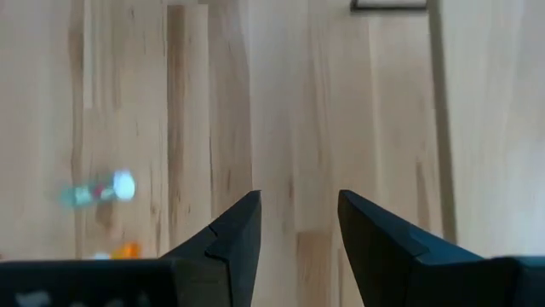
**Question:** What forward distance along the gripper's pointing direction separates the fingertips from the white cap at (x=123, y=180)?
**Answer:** 14.4 centimeters from the fingertips.

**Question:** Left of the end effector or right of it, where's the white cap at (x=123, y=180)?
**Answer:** Hmm, left.

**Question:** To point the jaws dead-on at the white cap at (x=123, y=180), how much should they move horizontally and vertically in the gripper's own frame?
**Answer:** You'd move 16.1 centimeters to the left and 6.2 centimeters down.

